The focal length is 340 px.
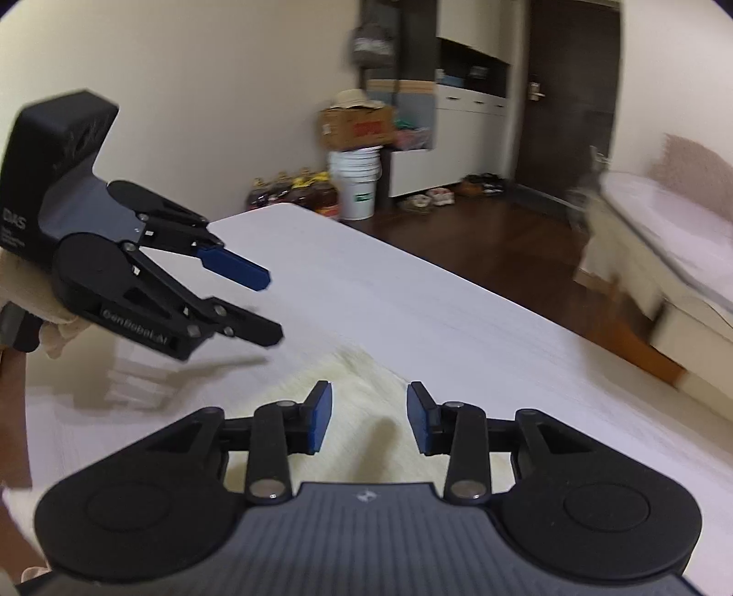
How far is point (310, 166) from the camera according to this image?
1.898 m

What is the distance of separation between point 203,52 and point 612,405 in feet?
6.184

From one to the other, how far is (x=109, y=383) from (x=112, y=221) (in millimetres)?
110

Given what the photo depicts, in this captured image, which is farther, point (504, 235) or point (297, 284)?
point (504, 235)

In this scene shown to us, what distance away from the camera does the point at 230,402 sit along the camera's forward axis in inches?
7.21

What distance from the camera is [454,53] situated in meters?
2.004

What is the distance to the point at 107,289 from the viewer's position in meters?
0.126

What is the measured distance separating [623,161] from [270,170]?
1822mm

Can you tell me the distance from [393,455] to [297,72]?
6.585ft

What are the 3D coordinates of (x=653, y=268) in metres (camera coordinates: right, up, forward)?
(0.201, 0.030, 0.176)

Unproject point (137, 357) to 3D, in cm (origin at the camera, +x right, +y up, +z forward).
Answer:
(-16.7, -3.4, 20.5)

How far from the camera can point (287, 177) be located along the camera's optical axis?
178.3cm

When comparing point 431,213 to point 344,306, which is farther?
point 431,213

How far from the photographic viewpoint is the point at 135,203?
187mm

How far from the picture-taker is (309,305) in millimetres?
265

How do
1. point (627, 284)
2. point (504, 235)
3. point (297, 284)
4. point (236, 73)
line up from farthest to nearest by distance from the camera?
point (504, 235) → point (236, 73) → point (297, 284) → point (627, 284)

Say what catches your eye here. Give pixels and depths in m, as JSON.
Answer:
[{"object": "towel", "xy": [361, 380], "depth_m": 0.204}, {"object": "table", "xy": [458, 312], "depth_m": 0.265}]

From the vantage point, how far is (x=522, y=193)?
271.4 cm
